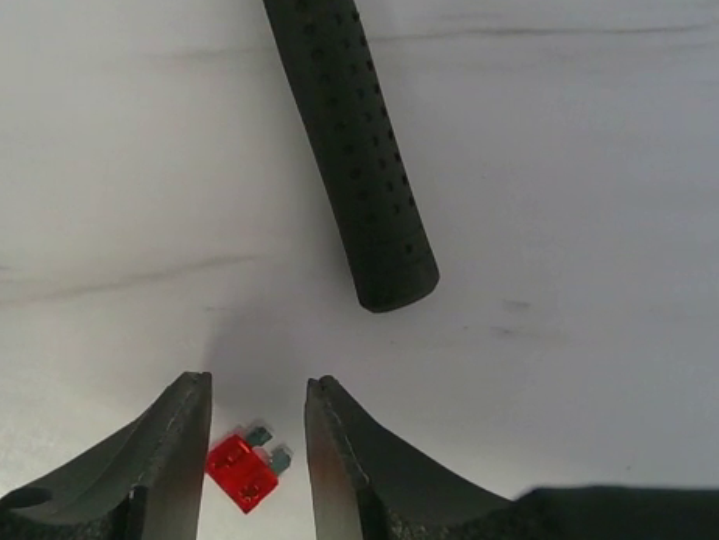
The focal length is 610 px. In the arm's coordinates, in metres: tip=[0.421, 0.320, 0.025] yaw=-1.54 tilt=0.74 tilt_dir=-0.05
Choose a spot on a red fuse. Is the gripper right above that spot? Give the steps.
Red fuse: pixel (242, 472)
Spot straight below the gripper: (245, 381)
Error right in the image ≈ -0.001 m
Error up in the image ≈ -0.024 m
Image right, in the arm's axes = (cos(yaw), sin(yaw)) = (cos(-1.54), sin(-1.54)) = (0.031, -1.000)
Image up, in the arm's axes = (-sin(yaw), cos(yaw)) = (1.000, 0.031)
Move = error right × image right + error up × image up = -0.001 × (0.031, -1.000) + (-0.024) × (1.000, 0.031) = (-0.024, 0.000) m
Goal = tip + move = (0.421, 0.320) + (-0.024, 0.000) = (0.397, 0.320) m
Distance to move = √((-0.024)² + 0.000²) = 0.024 m
Lined up (within 0.02 m)? 0.024 ≥ 0.02, so no
